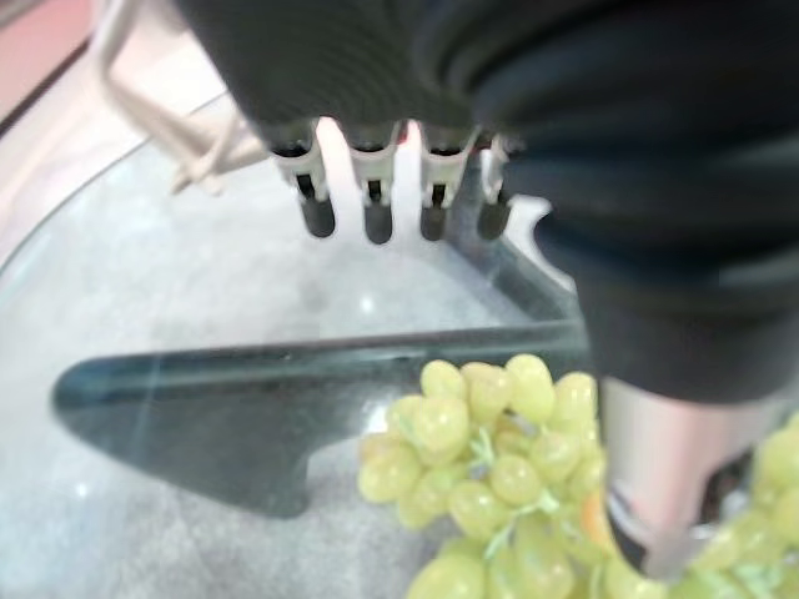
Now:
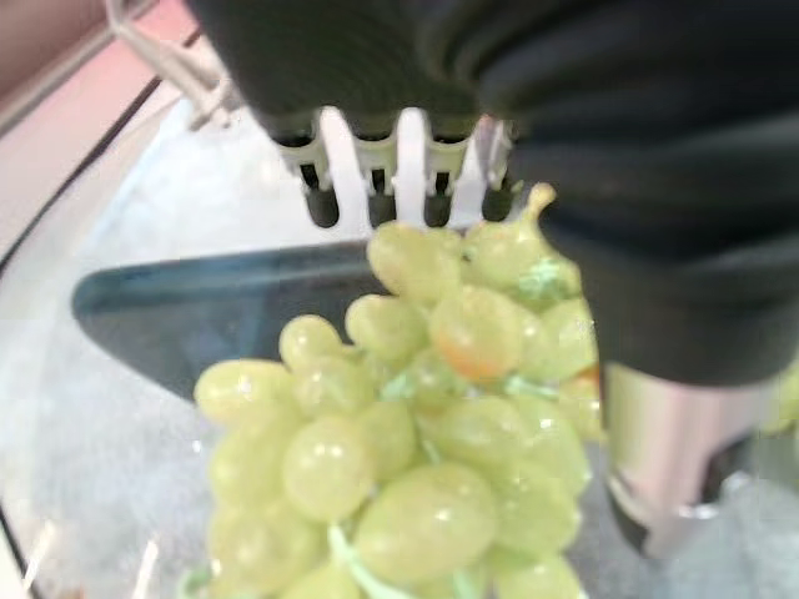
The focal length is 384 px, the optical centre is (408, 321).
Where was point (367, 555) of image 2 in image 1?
out of view
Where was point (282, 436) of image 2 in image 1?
[443, 565]
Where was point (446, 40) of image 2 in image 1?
on the gripper
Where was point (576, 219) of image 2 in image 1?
on the gripper
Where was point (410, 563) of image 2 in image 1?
out of view
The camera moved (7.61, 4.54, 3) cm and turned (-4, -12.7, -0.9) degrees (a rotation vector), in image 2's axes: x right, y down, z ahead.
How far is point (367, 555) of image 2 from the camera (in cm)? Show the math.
In image 1: out of view, so can't triangulate
Depth ≈ 8.6 cm
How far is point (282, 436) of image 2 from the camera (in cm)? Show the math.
In image 1: (443, 565)
Lens distortion: small
With the camera's turn undone = (443, 565) rotated by (4, 12.7, 0.9) degrees = (525, 540)
Disparity in x = 525 − 282 = 243 px
Pixels from centre = 525 − 408 = 117 px
Depth = (focal length × move right − pixels from centre × move ahead) ÷ disparity = (384 × 7.61 − 117 × 3) ÷ 243 = (2922.24 − 351) ÷ 243 = 2571.24 ÷ 243 = 10.6 cm
